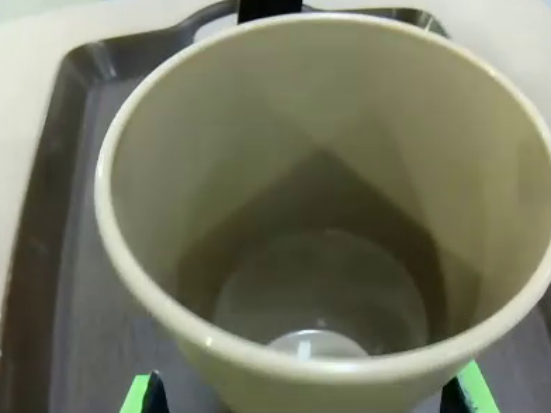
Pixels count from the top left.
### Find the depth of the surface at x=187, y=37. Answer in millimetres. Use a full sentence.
The distance from the camera to the surface at x=187, y=37 is 380 mm.

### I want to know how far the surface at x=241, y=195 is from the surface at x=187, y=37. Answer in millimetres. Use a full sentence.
As the crow flies, the surface at x=241, y=195 to the surface at x=187, y=37 is 266 mm.

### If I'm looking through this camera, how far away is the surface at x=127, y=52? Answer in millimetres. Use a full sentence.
The depth of the surface at x=127, y=52 is 375 mm.

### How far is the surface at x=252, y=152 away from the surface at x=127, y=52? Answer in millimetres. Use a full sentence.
In the real scene, the surface at x=252, y=152 and the surface at x=127, y=52 are separated by 275 mm, point to point.

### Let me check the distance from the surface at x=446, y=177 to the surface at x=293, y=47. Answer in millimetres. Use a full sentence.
The surface at x=293, y=47 lies at a distance from the surface at x=446, y=177 of about 54 mm.

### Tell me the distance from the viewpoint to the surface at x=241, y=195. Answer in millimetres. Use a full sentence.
The surface at x=241, y=195 has a depth from the camera of 155 mm.

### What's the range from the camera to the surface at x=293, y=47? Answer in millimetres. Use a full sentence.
The depth of the surface at x=293, y=47 is 127 mm.

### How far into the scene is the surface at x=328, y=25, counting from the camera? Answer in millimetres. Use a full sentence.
In this image, the depth of the surface at x=328, y=25 is roughly 123 mm.

